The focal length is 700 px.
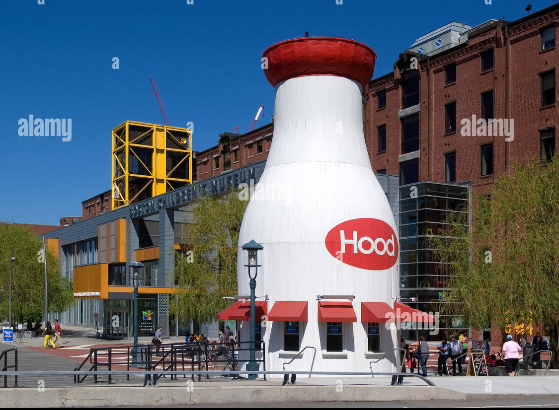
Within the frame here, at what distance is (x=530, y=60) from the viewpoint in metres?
44.0

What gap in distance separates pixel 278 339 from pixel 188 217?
34039 mm

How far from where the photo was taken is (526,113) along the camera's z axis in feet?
144

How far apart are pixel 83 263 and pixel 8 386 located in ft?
200

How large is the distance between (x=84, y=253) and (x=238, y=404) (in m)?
65.7

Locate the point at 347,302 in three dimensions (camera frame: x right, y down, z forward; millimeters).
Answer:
(2113, 3055, 22002)

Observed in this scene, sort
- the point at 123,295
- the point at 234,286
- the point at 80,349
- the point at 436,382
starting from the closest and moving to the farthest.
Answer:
the point at 436,382, the point at 234,286, the point at 80,349, the point at 123,295

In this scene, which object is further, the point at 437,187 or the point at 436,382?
the point at 437,187

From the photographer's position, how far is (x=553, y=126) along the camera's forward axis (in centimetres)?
4223

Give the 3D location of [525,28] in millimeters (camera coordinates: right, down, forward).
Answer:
(15318, -11033, 44308)

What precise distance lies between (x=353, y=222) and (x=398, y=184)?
2916cm

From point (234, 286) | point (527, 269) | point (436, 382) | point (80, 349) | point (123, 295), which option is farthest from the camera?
point (123, 295)

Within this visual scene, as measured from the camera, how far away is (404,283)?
46.0 metres

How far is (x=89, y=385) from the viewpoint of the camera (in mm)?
17030

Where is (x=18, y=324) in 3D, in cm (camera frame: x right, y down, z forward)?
(-1977, 905, 5276)

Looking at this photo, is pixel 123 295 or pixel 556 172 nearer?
pixel 556 172

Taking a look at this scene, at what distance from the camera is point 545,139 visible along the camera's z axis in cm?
4271

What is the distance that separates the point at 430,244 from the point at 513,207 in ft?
50.7

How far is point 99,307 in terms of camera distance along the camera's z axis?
7447 centimetres

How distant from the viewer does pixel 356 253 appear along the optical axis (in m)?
22.4

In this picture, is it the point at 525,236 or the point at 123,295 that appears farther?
the point at 123,295

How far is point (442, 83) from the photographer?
50.4 metres

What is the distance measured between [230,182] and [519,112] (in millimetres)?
18650
